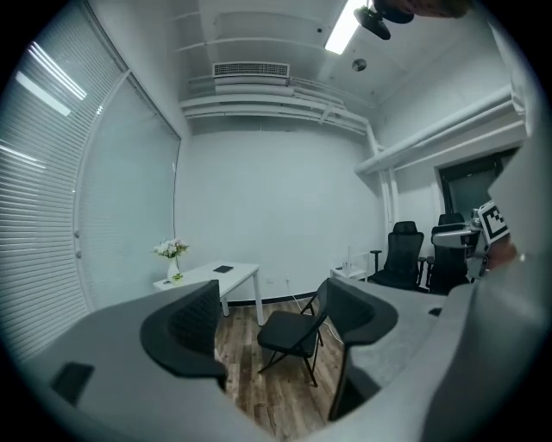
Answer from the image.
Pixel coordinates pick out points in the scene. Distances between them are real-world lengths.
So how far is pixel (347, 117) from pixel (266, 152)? Best guess: 1.6 m.
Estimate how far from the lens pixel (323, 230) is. 1.9 m, roughly.
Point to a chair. (289, 332)
